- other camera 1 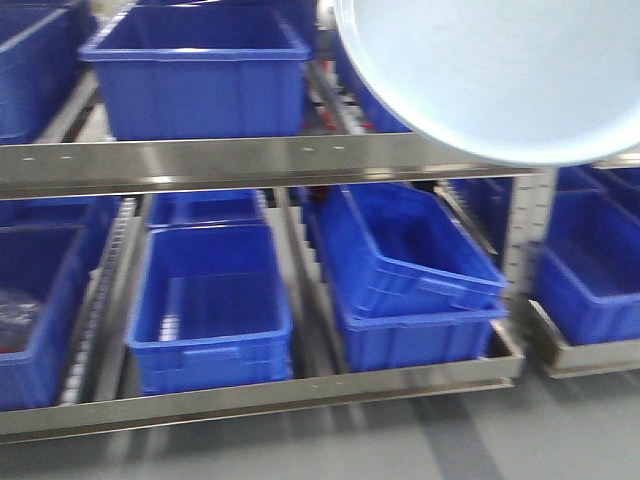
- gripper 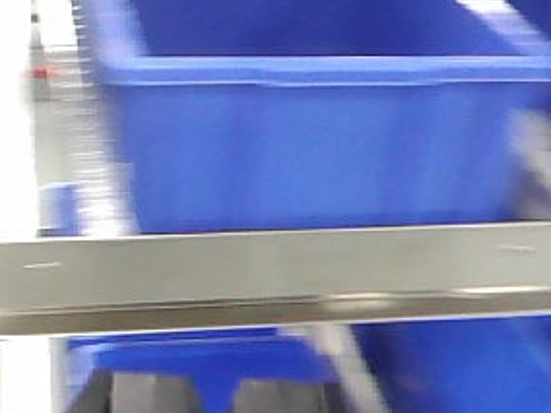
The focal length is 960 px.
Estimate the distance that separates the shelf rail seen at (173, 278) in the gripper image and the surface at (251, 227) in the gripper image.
3.2 inches
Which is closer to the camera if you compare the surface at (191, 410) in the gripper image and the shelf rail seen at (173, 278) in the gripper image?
the surface at (191, 410) in the gripper image
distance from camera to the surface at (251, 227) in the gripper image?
30.8 inches
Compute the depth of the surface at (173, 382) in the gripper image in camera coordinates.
4.4 inches
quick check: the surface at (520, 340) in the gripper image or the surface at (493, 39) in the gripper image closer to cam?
the surface at (493, 39) in the gripper image
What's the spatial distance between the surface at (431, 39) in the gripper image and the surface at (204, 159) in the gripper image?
13.1 inches
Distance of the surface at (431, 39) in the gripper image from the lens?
38.0 inches
